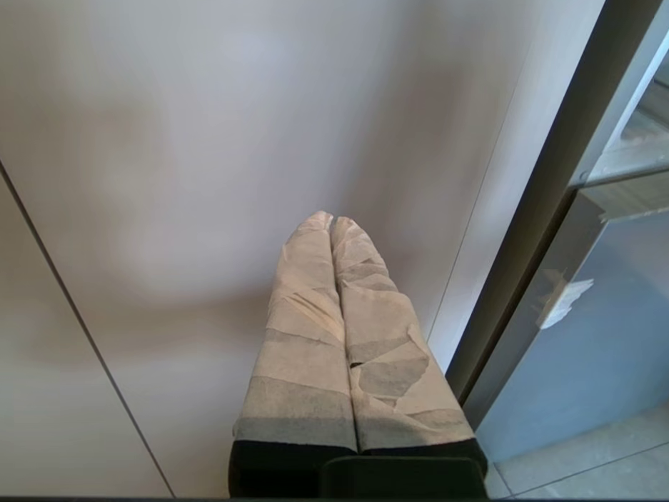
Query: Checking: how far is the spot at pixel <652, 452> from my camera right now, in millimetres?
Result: 1182 mm
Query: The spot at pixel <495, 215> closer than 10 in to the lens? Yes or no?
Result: No
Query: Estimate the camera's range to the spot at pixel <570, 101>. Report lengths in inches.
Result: 21.2 in
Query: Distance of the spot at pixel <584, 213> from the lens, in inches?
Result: 22.5 in
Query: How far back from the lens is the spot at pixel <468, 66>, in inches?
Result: 17.2 in
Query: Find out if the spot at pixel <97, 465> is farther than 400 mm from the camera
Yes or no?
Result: Yes
